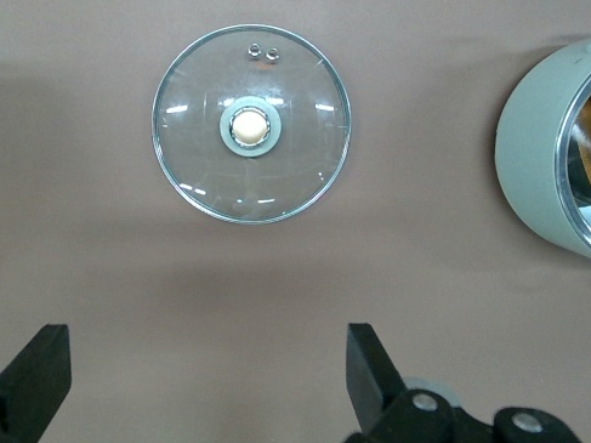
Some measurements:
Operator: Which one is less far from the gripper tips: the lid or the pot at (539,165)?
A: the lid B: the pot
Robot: A: the lid
